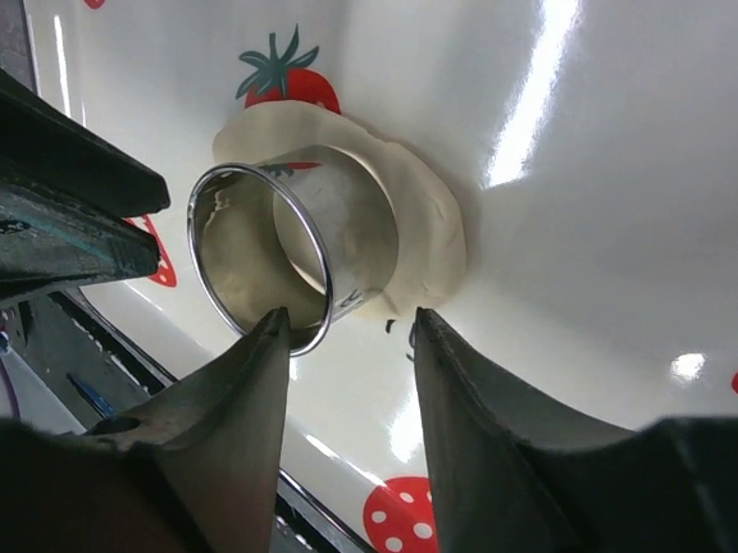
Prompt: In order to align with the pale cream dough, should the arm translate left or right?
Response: left

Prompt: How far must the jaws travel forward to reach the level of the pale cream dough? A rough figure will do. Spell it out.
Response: eight centimetres

